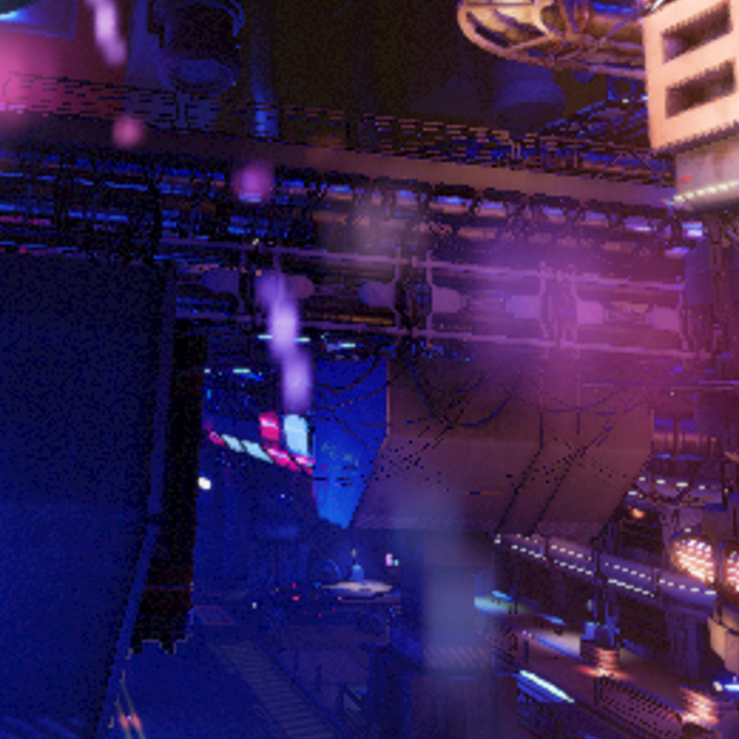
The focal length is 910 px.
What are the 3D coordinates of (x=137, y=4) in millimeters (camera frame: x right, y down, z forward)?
(-18280, -29072, 66831)

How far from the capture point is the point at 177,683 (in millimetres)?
41854

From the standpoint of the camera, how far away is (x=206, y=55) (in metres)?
57.2

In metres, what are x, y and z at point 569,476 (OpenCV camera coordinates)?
(6.73, 3.28, 36.73)

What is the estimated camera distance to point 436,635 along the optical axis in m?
37.5

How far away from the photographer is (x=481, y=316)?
31.1 m

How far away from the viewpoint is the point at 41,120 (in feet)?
76.9

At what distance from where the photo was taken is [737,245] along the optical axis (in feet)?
73.8

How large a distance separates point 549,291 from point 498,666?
2527 cm

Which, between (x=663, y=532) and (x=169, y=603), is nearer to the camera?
(x=169, y=603)

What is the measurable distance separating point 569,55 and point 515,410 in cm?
1250

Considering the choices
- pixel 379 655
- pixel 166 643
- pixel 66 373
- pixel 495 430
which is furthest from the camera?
pixel 379 655

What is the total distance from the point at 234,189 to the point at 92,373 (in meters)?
17.5

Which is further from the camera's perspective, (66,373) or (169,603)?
(169,603)

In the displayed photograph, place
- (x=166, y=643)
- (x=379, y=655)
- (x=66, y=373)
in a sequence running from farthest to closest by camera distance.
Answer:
(x=379, y=655)
(x=166, y=643)
(x=66, y=373)

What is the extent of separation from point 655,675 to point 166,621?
143ft

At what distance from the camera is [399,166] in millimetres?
27492

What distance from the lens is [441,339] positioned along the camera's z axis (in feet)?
105

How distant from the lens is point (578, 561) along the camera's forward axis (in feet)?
193

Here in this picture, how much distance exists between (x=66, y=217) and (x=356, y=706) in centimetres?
2455

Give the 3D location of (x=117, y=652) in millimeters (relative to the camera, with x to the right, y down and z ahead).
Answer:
(-3189, 3354, 11888)

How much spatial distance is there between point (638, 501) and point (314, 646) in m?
18.6
